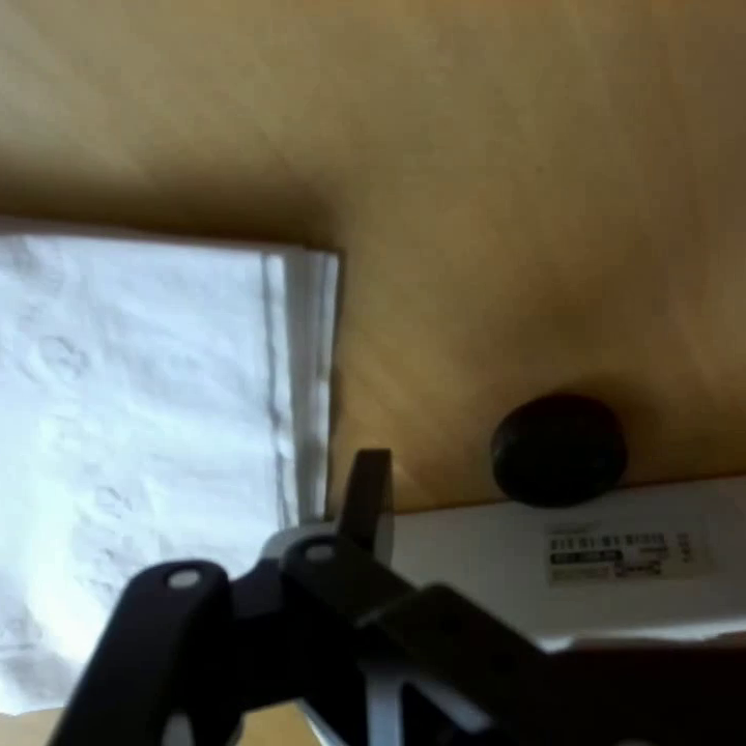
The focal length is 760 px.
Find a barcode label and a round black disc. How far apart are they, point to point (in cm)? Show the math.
Barcode label: at (627, 555), depth ≈ 17.5 cm
Round black disc: at (557, 452), depth ≈ 16.6 cm
Difference in the image plane ≈ 3.0 cm
Depth difference = 17.5 - 16.6 = 0.9 cm
Straight-line distance = √(difference in the image plane² + depth difference²) = √(3.0² + 0.9²) = 3.1 cm
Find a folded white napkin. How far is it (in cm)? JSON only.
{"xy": [49, 435], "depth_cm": 16.1}
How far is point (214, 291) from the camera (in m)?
0.138
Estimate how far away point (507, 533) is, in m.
0.183
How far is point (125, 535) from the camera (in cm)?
18.3
